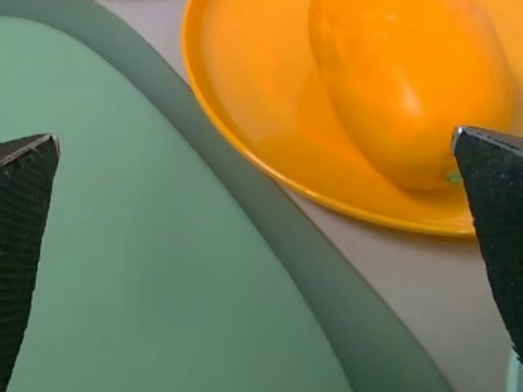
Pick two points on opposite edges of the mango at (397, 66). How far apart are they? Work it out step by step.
Real span ≈ 6.1 cm
Endpoints: (331, 100), (490, 20)
Span in pixels = √((490 - 331)² + (100 - 20)²) = 178 px
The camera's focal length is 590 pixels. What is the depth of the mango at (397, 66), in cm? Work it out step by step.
Distance from the camera = focal length × real span / span in pixels = 590 × 6.1 / 178 = 20.2 cm
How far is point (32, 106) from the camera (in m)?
0.243
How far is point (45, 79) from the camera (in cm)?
25.3
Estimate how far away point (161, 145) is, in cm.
22.3
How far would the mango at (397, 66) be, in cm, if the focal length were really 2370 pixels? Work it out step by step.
Distance from the camera = focal length × real span / span in pixels = 2370 × 6.1 / 178 = 81.2 cm
